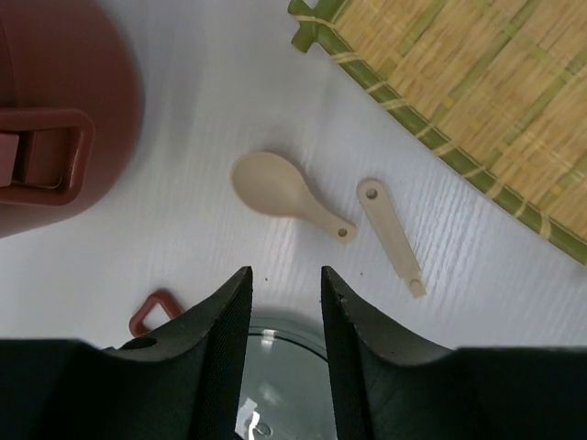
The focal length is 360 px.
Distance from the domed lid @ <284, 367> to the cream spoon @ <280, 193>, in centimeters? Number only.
10.4
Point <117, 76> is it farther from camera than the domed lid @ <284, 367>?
No.
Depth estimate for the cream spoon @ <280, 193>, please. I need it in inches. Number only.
7.9
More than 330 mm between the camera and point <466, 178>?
No.
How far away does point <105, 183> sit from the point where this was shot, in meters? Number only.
0.193
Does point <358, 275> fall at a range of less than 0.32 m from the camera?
Yes.
